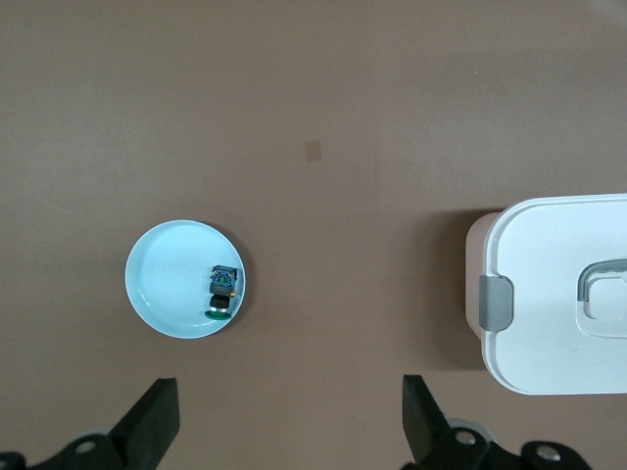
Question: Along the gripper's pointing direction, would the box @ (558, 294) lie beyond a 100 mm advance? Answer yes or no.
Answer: Yes.

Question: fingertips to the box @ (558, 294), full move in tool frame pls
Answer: You'd move 288 mm right, 25 mm down and 268 mm forward.

